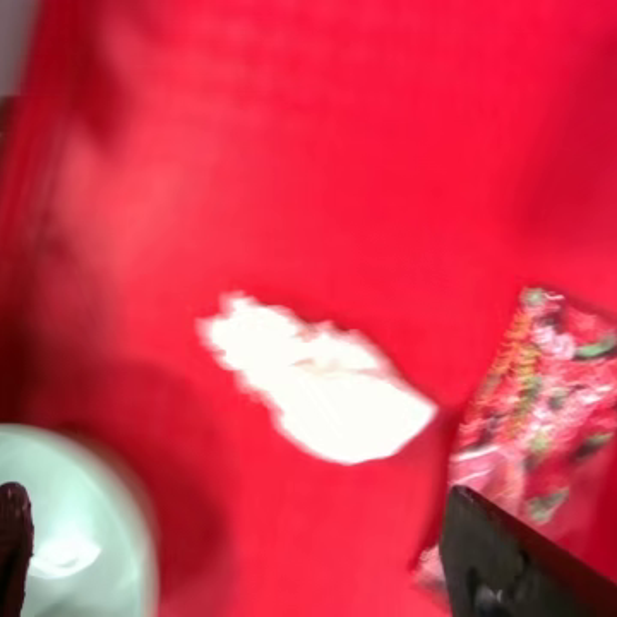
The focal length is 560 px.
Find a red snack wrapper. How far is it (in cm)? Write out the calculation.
Location: (576, 369)
Endpoints: (487, 379), (605, 443)
Size in pixels = √((605 - 487)² + (443 - 379)²) = 134 px
Real size ≈ 5.3 cm
Depth = focal length · real size / size in pixels = 560 · 5.3 / 134 = 22.1 cm
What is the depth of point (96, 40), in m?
0.252
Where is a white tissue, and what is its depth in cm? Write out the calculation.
Location: (317, 374)
Endpoints: (232, 293), (392, 453)
Size in pixels = √((392 - 232)² + (453 - 293)²) = 226 px
Real size ≈ 9.4 cm
Depth = focal length · real size / size in pixels = 560 · 9.4 / 226 = 23.3 cm
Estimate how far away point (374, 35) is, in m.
0.237
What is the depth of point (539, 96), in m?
0.228
